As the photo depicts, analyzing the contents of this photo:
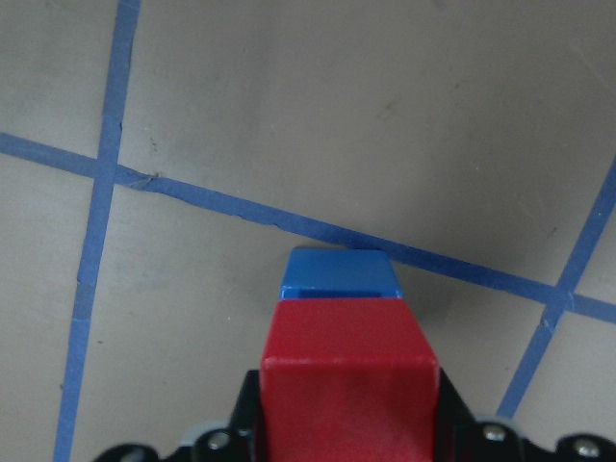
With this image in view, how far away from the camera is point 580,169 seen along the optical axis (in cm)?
21.1

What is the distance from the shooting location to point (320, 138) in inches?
8.35

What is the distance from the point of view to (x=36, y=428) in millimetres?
264

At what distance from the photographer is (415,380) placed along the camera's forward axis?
129mm

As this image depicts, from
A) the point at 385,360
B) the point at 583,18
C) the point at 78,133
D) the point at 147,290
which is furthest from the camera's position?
the point at 147,290

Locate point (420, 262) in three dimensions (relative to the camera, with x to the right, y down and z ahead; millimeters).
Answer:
(56, 16, 227)

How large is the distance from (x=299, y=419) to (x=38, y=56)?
19.9 centimetres

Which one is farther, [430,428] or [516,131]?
[516,131]

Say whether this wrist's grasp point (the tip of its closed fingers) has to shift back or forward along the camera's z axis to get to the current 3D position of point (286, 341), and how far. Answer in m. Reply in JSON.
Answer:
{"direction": "back", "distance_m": 0.020}

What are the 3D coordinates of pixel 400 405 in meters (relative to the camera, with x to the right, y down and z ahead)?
(0.026, 0.051, 0.130)

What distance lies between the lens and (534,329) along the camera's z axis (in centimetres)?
23.5

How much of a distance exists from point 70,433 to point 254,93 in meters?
0.225

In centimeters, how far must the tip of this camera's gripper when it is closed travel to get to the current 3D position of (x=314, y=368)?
3.8

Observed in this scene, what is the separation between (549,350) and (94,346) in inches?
9.70

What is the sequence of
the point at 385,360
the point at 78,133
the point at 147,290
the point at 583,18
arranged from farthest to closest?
the point at 147,290 → the point at 78,133 → the point at 583,18 → the point at 385,360

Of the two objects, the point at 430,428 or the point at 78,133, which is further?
the point at 78,133

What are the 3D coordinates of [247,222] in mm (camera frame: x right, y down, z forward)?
(-31, -4, 225)

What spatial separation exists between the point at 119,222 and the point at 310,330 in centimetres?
13.1

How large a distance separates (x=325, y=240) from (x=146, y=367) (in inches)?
4.90

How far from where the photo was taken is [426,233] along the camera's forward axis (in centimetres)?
22.3

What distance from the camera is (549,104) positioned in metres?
0.204

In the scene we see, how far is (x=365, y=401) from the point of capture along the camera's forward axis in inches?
5.13

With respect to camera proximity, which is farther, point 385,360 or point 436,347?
point 436,347

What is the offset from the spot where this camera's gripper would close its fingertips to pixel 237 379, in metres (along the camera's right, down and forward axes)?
(-0.052, 0.025, 0.089)

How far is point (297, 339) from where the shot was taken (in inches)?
5.57

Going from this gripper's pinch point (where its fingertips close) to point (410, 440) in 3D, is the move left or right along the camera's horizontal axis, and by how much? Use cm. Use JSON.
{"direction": "right", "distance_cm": 1.8}

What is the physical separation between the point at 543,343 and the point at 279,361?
0.172 meters
